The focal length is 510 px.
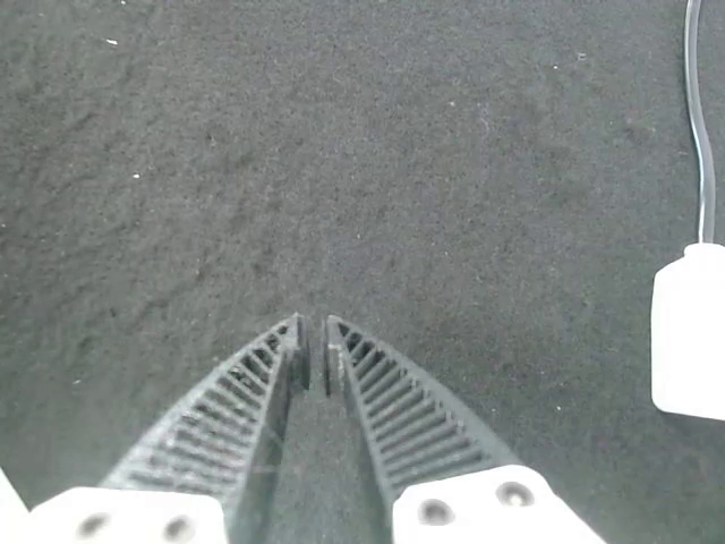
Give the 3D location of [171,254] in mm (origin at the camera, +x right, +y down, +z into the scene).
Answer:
(-64, -3, 180)

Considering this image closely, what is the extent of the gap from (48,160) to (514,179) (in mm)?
173

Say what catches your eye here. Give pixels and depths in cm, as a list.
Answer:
- white block (690, 329): 16.3 cm

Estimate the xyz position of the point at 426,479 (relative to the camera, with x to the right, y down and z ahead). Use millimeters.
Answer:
(11, 35, 84)

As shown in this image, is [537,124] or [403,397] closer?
[403,397]

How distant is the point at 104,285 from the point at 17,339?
3.2 cm

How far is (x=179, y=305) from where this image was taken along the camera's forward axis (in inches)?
6.85

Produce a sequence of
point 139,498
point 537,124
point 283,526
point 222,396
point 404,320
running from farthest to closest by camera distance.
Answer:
point 537,124 → point 404,320 → point 283,526 → point 222,396 → point 139,498

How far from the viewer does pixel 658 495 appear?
0.510ft

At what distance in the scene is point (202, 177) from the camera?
0.189 meters

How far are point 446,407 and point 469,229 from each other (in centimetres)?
9.7

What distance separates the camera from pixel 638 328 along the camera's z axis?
172mm

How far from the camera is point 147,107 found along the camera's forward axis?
0.199 meters

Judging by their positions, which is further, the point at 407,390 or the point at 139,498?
the point at 407,390

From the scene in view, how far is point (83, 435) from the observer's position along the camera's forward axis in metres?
0.161

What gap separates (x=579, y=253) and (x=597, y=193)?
25mm

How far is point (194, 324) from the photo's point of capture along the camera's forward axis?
172 millimetres

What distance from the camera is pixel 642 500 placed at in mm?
155
